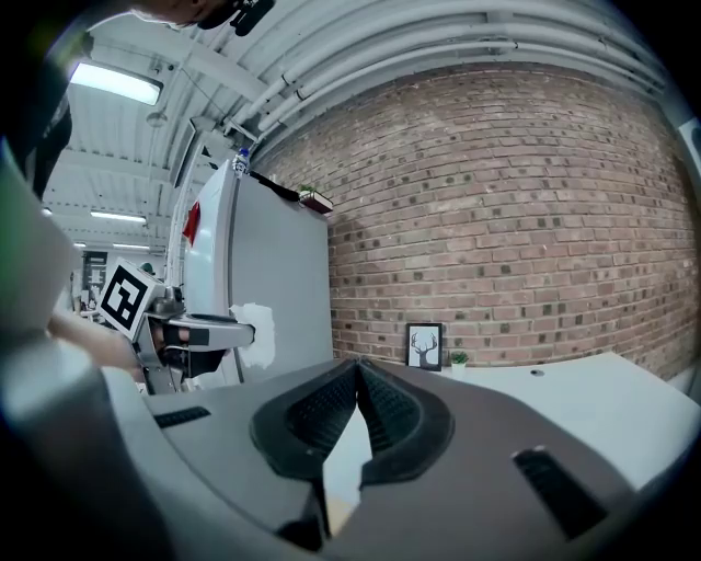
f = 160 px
(1) Which one is more in the foreground, the surface at (300, 281) or the surface at (332, 310)?
Solution: surface at (300, 281)
(2) Between the surface at (446, 192) and the surface at (355, 146), how much farther out is the latter? I need it in cm. Just the number.
Solution: 22.3
(3) Is the surface at (376, 256) in front of the surface at (408, 353), as seen from the camera? Reply YES or NO.
Solution: NO.
